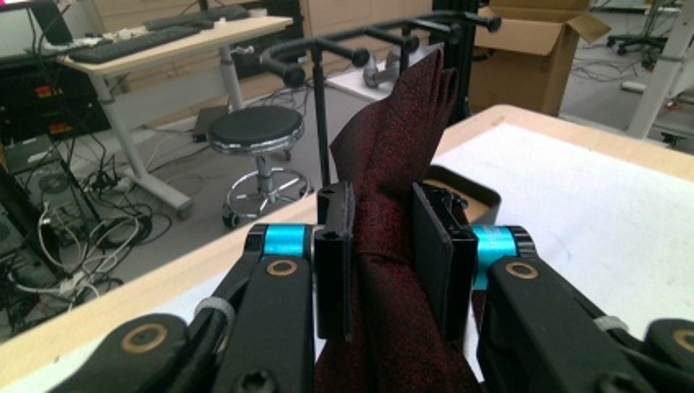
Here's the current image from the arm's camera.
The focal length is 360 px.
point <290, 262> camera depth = 7.3 centimeters
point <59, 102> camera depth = 206.1 centimeters
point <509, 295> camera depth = 6.3 centimeters
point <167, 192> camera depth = 152.5 centimeters
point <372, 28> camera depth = 26.0 centimeters
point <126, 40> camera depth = 120.9 centimeters
